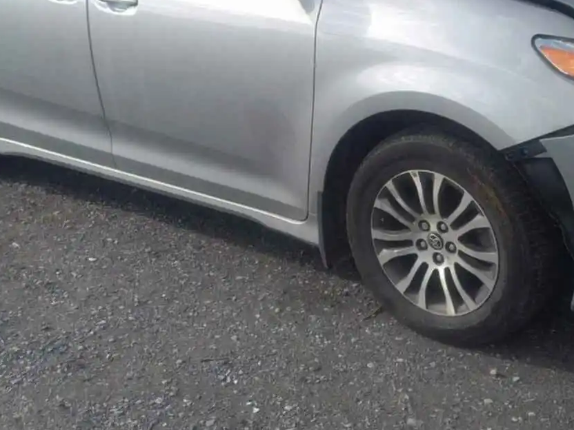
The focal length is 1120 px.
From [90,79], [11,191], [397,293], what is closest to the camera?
[397,293]

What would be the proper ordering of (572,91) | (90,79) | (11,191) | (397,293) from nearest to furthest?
1. (572,91)
2. (397,293)
3. (90,79)
4. (11,191)

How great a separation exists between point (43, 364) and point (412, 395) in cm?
131

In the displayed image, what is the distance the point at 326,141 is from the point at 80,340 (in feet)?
3.79

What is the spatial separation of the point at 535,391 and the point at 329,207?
976 mm

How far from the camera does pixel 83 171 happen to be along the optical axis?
5.15m

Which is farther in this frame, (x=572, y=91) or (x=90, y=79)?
(x=90, y=79)

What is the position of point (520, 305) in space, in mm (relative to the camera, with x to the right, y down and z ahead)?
(748, 290, 3572)

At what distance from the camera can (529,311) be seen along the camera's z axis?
360cm

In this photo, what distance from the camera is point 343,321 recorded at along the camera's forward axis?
408 cm

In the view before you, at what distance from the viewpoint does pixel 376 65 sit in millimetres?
3648

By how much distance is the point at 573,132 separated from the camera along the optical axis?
3273mm

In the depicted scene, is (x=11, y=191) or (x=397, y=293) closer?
(x=397, y=293)

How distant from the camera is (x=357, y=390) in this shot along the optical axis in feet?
11.9

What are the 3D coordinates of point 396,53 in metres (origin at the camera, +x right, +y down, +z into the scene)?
(0.35, -0.52, 3.60)

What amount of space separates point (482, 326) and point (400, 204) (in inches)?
19.1

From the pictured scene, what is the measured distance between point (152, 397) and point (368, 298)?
0.94m

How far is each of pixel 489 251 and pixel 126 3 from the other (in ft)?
5.77

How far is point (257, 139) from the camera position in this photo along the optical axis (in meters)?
4.07

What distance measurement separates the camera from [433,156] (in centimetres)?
358

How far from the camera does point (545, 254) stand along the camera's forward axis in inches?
138

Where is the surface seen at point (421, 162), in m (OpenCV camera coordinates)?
(0.44, -0.17, 3.62)

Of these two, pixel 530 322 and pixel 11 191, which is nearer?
pixel 530 322
